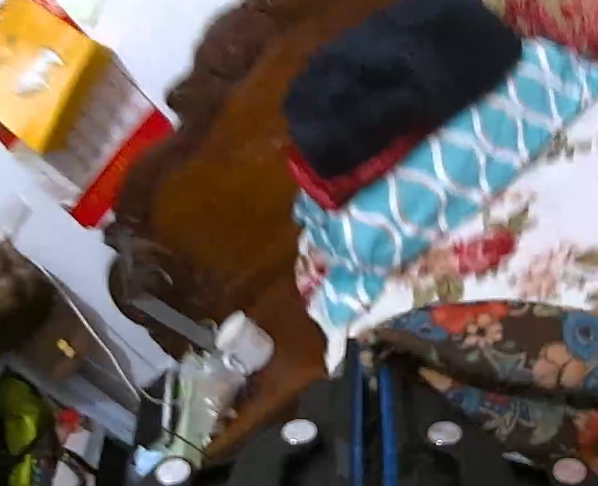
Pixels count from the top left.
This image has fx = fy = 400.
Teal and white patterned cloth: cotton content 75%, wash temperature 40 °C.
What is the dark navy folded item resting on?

It is resting on a red item, with a teal and white patterned cloth beneath.

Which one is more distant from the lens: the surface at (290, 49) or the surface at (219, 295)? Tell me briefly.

The surface at (219, 295) is farther.

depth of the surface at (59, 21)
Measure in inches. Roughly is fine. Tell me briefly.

It's 32 in away.

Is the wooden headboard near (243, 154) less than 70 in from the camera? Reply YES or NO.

YES.

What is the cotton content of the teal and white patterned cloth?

The cotton content of the teal and white patterned cloth is 75%.

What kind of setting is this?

A bedroom, at the head of a bed

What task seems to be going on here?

The gripper seems to be handling a brown floral cloth on the bed, perhaps to fold or tidy it.

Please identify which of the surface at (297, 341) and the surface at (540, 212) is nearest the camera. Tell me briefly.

The surface at (540, 212) is nearer.

